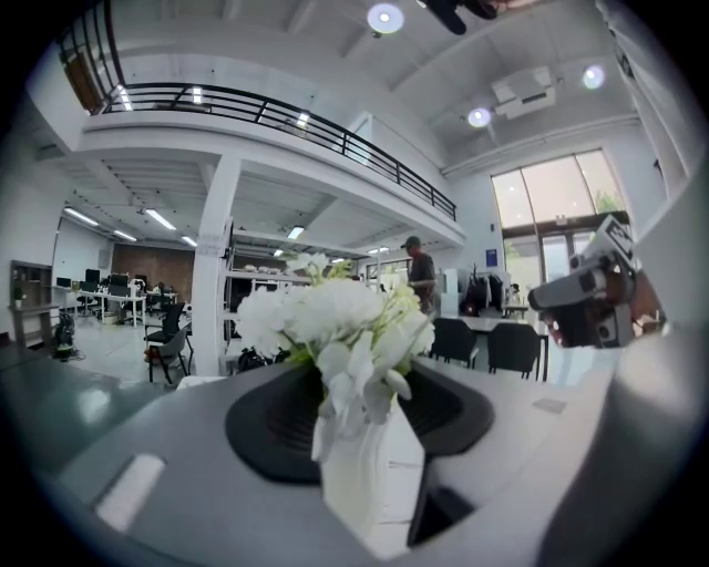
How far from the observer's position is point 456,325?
133.8 cm

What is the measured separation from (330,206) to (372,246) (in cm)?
250.1

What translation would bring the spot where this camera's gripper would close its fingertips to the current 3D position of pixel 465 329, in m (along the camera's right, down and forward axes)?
(0.953, 0.397, 1.158)

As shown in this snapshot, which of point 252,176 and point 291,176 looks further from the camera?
point 252,176

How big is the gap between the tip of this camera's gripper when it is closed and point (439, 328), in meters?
1.665

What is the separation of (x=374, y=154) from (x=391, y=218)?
1381 millimetres

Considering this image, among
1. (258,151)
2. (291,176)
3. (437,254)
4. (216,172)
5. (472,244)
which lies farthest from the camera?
(437,254)

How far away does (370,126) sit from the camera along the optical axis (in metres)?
2.900

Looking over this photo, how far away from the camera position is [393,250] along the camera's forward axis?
5280 mm

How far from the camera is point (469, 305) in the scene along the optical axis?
357.4 cm

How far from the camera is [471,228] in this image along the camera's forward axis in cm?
410.7

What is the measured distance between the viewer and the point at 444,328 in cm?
144.4

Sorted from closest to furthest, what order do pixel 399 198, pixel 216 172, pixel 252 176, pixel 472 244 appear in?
1. pixel 216 172
2. pixel 252 176
3. pixel 399 198
4. pixel 472 244

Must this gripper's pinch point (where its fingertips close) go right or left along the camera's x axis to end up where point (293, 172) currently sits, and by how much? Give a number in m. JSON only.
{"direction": "left", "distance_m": 0.731}

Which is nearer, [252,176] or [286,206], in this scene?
[252,176]

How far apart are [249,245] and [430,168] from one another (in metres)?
4.897

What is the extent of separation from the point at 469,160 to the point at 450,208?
1538mm

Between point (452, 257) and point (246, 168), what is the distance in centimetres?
512.3

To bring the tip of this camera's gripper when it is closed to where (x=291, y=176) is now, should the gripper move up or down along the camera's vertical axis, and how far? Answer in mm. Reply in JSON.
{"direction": "up", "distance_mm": 1269}

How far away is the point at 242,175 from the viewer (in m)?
1.931

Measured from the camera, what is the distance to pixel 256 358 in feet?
4.247

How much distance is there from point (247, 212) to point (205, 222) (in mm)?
2147

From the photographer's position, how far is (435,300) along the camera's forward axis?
15.003 ft

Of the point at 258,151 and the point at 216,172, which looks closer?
the point at 216,172

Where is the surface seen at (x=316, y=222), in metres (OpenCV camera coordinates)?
(-0.816, -1.168, 3.324)

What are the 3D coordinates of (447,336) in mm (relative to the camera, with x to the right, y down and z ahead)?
(869, 554, 1425)

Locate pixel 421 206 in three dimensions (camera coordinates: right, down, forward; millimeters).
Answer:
(1278, -1390, 2970)
